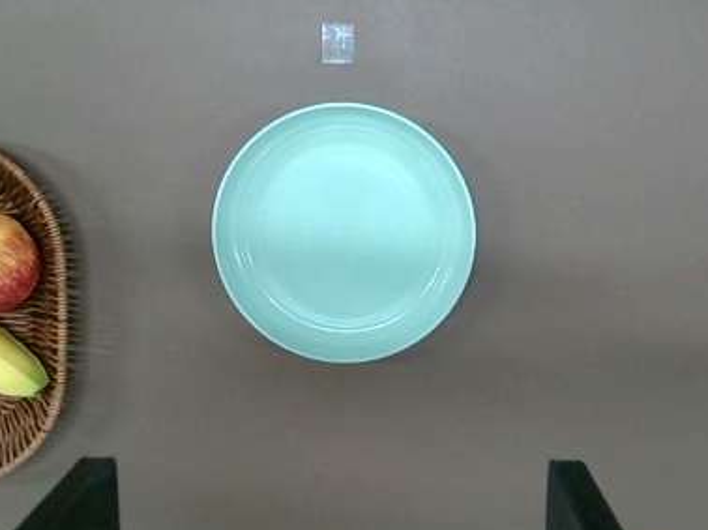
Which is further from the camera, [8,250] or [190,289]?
[190,289]

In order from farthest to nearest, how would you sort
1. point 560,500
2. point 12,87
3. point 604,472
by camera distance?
point 604,472
point 12,87
point 560,500

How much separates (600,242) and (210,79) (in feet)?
1.07

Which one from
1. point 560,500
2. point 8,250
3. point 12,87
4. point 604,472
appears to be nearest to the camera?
point 560,500

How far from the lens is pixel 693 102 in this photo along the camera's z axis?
0.53 metres

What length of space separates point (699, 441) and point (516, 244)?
22.2 cm

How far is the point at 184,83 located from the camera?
553 mm

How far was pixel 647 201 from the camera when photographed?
55.2 cm

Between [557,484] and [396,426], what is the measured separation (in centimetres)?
46.6

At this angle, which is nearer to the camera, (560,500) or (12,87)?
(560,500)

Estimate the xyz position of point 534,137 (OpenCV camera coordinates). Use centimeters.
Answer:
(13.9, -9.8, 54.7)

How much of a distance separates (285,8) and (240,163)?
123 millimetres

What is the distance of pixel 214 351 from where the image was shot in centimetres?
59.5

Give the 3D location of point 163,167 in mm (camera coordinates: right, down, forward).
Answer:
(-148, -77, 567)

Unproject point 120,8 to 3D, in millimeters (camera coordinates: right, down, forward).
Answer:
(-178, -196, 544)

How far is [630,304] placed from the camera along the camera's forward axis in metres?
0.57

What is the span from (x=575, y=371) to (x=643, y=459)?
9.4 cm

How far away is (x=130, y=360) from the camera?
1.970ft

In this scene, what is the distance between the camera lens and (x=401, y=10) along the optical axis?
0.53 metres

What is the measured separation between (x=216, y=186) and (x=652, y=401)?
388 mm

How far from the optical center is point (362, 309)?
1.883 feet

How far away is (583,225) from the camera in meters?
0.56
